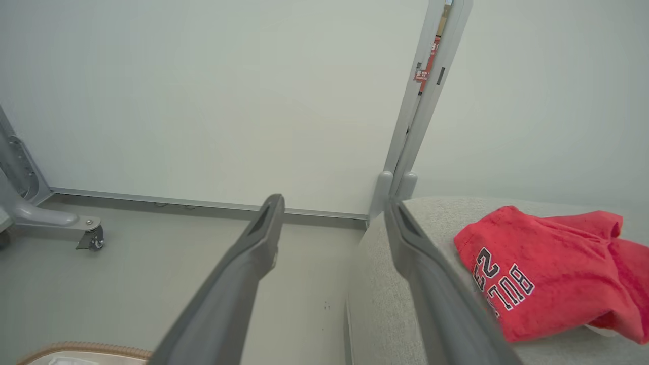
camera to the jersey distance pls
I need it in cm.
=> 20.5 cm
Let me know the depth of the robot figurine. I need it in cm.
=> No robot figurine in view, so I can't say.
